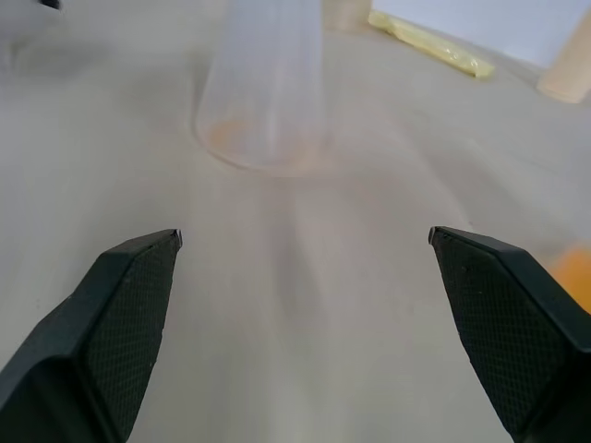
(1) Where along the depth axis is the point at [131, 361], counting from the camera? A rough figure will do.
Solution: 0.07 m
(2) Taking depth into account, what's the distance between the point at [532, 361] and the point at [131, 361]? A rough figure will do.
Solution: 0.07 m
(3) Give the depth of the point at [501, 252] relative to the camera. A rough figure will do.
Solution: 0.07 m
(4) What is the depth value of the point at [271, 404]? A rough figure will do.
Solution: 0.13 m
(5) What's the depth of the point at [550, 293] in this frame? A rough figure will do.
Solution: 0.06 m
